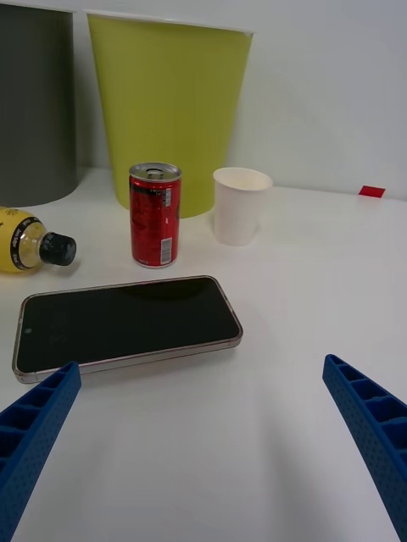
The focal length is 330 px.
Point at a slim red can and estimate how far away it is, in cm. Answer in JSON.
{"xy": [155, 213], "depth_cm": 32.9}
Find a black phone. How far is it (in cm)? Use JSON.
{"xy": [125, 322], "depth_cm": 25.3}
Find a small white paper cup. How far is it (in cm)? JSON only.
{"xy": [238, 205], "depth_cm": 38.7}
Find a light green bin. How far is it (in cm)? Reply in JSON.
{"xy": [170, 109], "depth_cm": 37.9}
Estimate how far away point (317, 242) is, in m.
0.46
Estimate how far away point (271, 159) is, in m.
0.59
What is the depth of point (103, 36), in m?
0.35
